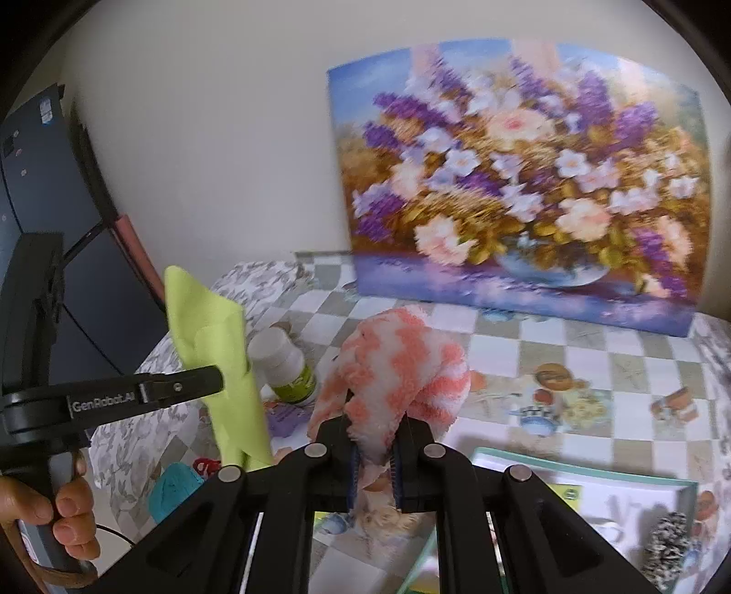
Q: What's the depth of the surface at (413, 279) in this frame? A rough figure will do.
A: 17 inches
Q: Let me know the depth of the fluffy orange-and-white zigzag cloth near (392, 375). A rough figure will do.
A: 4 inches
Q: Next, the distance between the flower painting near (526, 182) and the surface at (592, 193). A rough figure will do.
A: 4 inches
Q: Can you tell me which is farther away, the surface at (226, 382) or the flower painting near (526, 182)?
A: The flower painting near (526, 182)
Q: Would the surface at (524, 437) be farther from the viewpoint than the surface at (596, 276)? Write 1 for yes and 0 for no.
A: 0
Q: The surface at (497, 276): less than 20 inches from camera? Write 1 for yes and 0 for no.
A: 1
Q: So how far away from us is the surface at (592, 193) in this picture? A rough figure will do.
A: 9 inches
